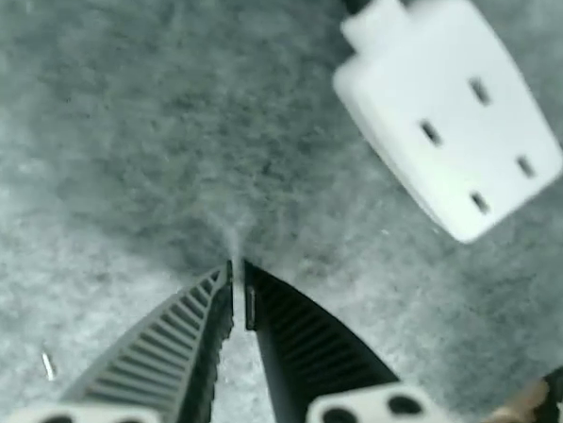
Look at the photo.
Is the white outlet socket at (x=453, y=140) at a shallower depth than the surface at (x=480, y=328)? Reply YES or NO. YES
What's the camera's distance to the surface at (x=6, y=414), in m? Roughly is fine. approx. 0.12 m
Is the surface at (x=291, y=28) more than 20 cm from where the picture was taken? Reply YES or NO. NO
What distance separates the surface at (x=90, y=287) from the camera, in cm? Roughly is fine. approx. 10 cm
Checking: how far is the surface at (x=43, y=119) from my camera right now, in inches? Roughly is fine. approx. 3 in
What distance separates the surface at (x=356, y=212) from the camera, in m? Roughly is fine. approx. 0.11 m
